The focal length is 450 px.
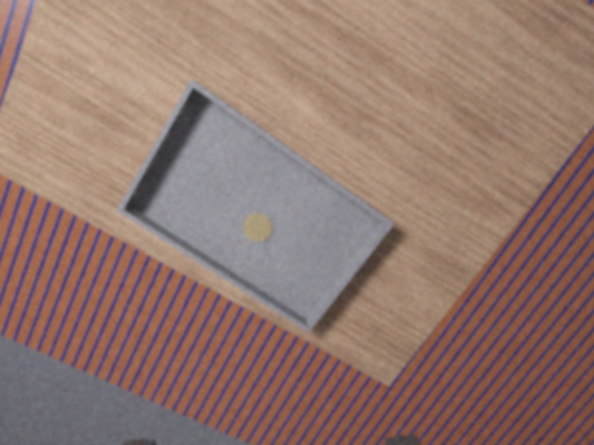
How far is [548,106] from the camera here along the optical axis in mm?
391

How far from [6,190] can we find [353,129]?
305mm

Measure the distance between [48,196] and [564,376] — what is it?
0.52 metres

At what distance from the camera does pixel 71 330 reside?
0.42m

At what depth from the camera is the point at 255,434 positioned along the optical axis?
17.80 inches

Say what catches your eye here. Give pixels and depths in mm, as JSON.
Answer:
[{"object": "coin", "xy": [257, 227], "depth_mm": 399}, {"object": "tray", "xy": [242, 181], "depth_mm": 392}]

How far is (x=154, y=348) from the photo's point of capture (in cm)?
42.8

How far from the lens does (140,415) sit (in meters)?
1.17

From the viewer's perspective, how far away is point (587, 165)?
404mm

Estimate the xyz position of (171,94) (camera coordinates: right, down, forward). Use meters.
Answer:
(-0.103, -0.102, 0.379)

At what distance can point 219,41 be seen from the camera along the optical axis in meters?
0.37

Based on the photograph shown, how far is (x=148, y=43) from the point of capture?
1.216 ft

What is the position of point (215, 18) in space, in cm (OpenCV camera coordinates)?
(-6.4, -15.5, 36.9)

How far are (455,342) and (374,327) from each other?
3.17 inches
